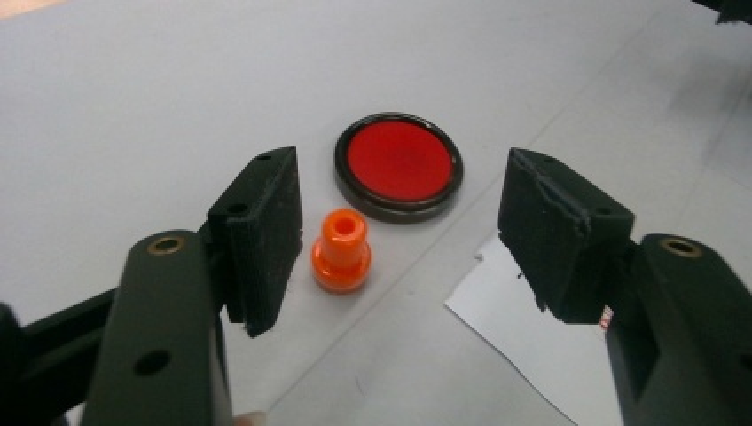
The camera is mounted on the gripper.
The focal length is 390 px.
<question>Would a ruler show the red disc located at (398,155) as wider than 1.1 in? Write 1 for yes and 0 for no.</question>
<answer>1</answer>
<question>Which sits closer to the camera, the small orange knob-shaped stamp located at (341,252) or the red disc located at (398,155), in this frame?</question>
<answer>The small orange knob-shaped stamp.</answer>
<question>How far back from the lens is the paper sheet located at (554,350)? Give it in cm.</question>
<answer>16.3 cm.</answer>
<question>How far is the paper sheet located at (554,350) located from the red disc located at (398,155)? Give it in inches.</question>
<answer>4.6 in.</answer>
